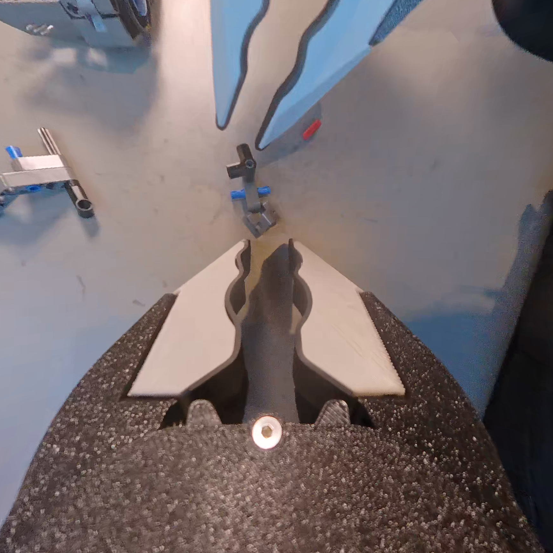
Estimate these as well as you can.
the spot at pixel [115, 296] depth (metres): 0.141
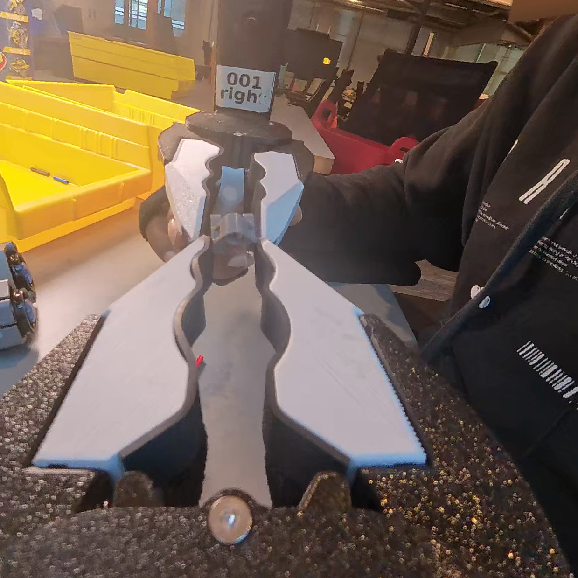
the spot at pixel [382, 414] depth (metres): 0.075
